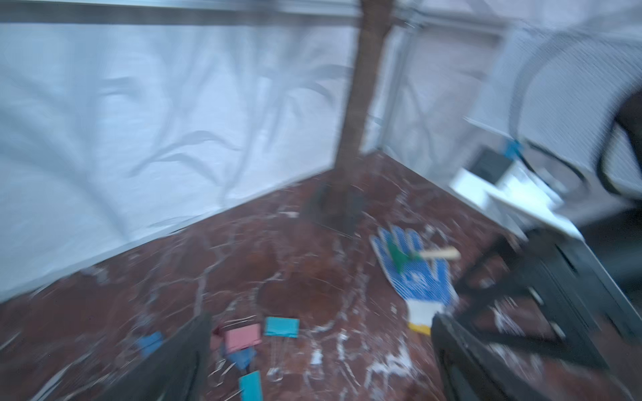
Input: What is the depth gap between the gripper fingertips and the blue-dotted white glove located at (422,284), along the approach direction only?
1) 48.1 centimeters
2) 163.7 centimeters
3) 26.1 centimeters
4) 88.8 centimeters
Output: 3) 26.1 centimeters
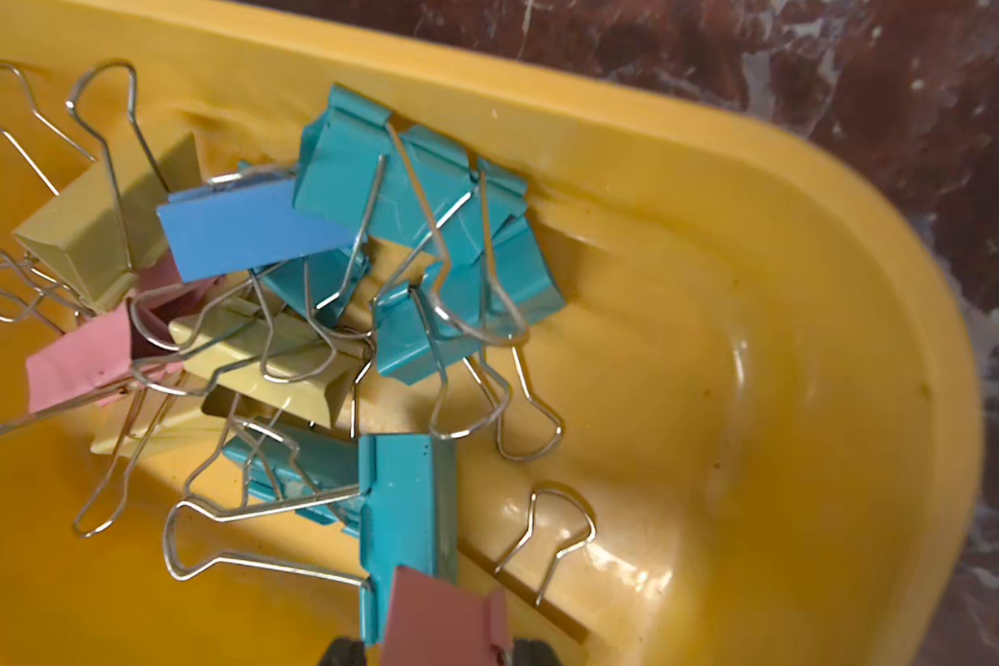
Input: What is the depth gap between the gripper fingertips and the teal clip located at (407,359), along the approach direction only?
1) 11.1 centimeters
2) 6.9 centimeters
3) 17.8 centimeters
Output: 2) 6.9 centimeters
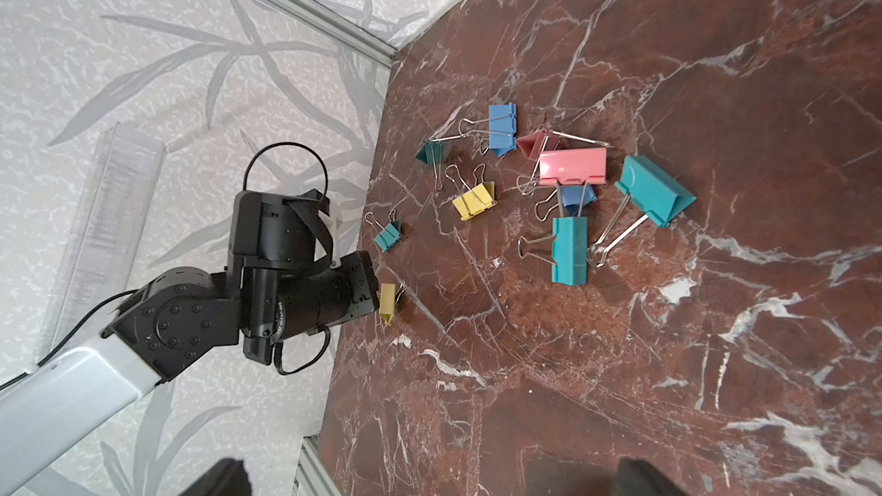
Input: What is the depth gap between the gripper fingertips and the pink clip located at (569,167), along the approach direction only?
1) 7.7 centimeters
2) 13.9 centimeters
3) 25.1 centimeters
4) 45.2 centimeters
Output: 3) 25.1 centimeters
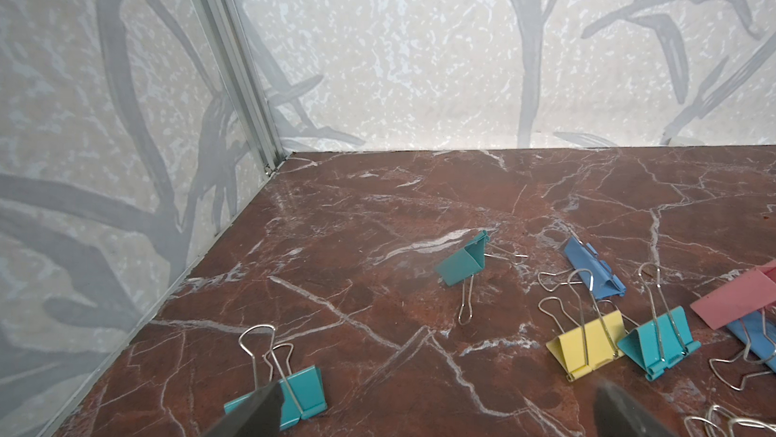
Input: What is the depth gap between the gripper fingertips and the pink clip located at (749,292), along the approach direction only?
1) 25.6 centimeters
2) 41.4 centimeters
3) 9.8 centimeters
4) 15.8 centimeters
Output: 3) 9.8 centimeters
